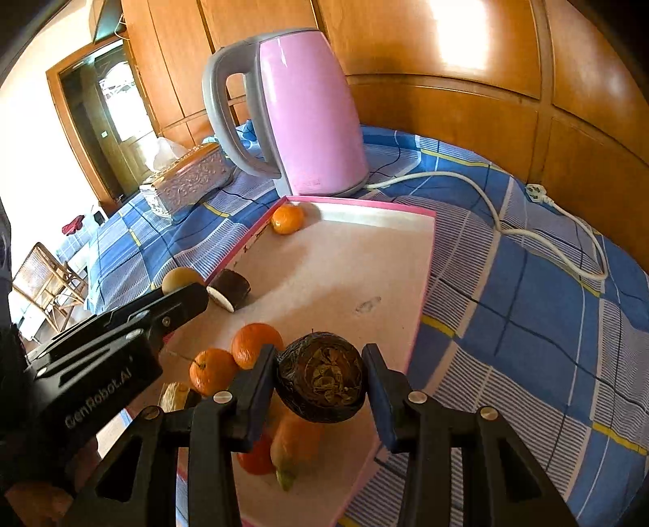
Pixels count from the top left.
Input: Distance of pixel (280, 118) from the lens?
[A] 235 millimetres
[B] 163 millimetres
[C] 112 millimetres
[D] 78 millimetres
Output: [A] 235 millimetres
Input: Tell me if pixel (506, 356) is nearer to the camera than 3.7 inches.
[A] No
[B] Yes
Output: [A] No
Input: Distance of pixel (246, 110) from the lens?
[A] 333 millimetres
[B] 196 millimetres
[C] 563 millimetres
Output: [C] 563 millimetres
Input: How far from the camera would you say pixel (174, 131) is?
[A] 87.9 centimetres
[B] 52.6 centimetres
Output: [A] 87.9 centimetres
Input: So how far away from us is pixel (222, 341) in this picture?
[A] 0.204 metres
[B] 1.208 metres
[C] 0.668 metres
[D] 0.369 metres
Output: [A] 0.204 metres
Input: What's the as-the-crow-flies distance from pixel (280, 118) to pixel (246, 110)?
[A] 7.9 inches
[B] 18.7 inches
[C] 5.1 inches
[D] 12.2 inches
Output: [B] 18.7 inches
